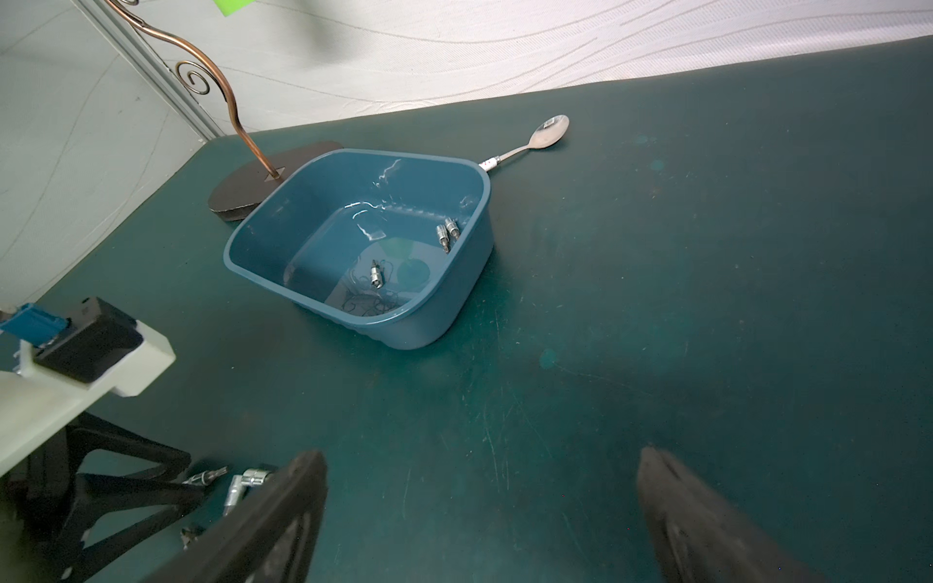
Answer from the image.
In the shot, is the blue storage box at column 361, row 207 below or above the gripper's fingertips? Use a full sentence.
In the shot, the blue storage box at column 361, row 207 is above the gripper's fingertips.
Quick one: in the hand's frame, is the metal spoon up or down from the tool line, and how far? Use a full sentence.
The up/down move of the end effector in its own frame that lines it up with the metal spoon is 7 centimeters up.
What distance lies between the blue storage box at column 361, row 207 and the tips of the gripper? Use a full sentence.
The distance separating the blue storage box from the fingertips is 36 centimeters.
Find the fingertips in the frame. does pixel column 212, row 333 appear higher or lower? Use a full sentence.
Pixel column 212, row 333 is higher in the frame.
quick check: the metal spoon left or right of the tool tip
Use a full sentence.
To bring the tool in line with the metal spoon, nudge it right.
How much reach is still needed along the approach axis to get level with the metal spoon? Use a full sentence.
To be level with the metal spoon, the gripper must still advance 37 centimeters.
